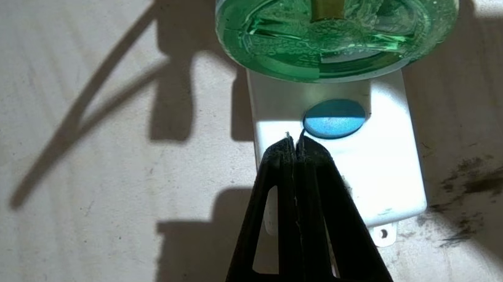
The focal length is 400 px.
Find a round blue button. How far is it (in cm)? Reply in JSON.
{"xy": [334, 117], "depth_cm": 13.4}
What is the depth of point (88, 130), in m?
0.174
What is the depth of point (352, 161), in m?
0.135
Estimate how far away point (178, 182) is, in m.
0.171
